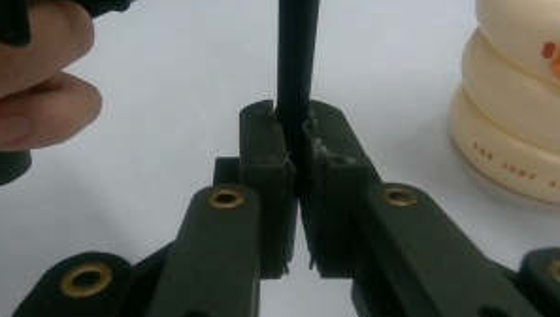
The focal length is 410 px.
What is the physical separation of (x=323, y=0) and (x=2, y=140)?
0.338 m

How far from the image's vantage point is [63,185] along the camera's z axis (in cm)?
24.6

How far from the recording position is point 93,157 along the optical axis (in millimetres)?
261

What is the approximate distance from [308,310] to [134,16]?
1.147 feet

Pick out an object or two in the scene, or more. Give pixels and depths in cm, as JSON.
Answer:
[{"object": "shaft", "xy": [298, 16], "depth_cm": 8.5}]

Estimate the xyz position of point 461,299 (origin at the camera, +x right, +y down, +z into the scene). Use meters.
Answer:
(0.023, 0.018, 0.053)

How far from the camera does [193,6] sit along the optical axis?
0.412 meters

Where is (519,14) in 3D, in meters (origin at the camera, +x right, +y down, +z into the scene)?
(0.094, -0.057, 0.164)

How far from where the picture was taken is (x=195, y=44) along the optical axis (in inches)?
13.97

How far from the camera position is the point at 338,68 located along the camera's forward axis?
1.012ft

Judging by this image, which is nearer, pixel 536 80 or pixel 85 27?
pixel 85 27

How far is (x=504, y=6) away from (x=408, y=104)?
105mm

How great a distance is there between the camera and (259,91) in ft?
0.973

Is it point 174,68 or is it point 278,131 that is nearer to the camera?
point 278,131

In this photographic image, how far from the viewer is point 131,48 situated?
362mm

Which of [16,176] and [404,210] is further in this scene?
[16,176]

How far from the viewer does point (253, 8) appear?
1.292ft

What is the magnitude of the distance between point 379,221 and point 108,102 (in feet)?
0.922
